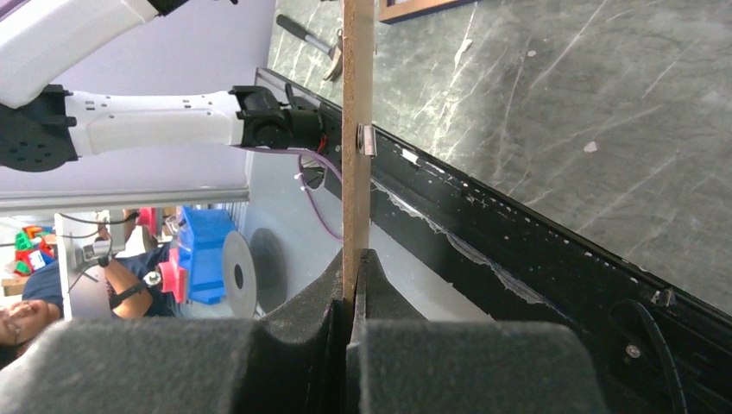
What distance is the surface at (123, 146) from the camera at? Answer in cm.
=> 46.6 centimeters
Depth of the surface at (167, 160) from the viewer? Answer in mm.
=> 799 millimeters
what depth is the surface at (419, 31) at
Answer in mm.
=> 457 millimeters
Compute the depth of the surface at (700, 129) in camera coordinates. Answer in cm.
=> 26.1 centimeters
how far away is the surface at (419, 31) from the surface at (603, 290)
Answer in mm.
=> 347 millimeters
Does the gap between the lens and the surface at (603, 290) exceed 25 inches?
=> No
